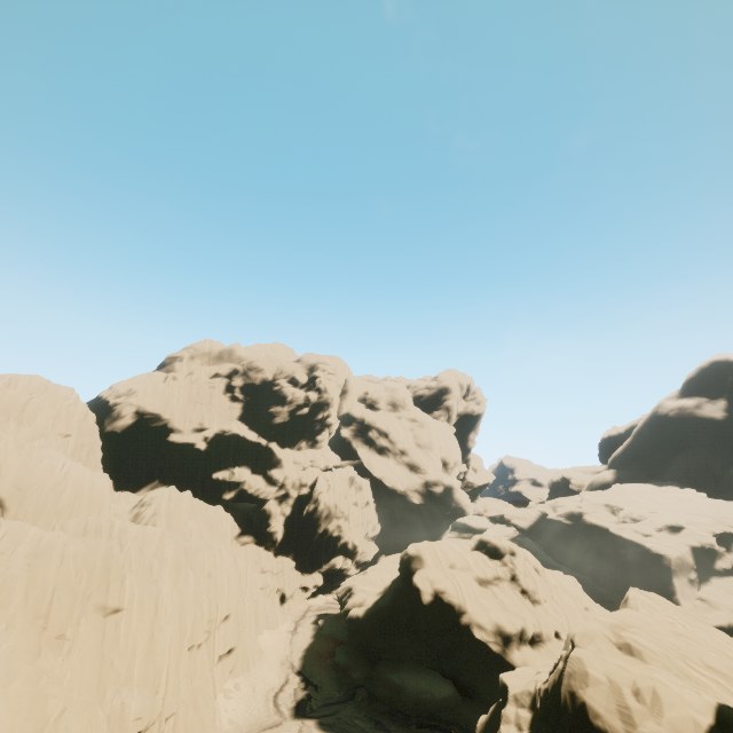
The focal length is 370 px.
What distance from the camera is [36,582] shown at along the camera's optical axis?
780 inches

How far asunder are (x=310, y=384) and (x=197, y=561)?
3461cm

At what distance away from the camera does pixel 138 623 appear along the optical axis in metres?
22.7

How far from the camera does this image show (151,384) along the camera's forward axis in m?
58.0

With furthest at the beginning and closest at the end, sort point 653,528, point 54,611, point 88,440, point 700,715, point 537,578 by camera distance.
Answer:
point 653,528 > point 88,440 > point 537,578 > point 54,611 > point 700,715

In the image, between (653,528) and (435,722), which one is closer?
(435,722)

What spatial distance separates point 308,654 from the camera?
3631cm

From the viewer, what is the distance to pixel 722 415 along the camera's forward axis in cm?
7488

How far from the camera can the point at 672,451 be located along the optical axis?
79312 millimetres

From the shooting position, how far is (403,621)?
3291cm

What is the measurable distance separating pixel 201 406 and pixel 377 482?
3552 centimetres

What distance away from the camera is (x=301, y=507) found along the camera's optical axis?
53500 mm

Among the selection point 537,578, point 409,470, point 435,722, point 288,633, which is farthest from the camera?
point 409,470

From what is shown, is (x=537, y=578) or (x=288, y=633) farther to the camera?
(x=288, y=633)

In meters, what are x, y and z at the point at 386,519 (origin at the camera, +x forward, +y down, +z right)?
(67.75, 28.26, 3.71)

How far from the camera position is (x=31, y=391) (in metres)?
45.2

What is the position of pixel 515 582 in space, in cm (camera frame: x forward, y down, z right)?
(3262, 1922, 1330)

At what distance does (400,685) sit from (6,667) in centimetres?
2640

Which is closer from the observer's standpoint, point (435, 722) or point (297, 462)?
point (435, 722)

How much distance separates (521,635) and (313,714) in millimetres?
16896

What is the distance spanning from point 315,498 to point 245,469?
11.5m

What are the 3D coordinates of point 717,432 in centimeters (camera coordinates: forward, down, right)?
(7506, 1349, 7190)

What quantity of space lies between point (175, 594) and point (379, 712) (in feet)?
58.5
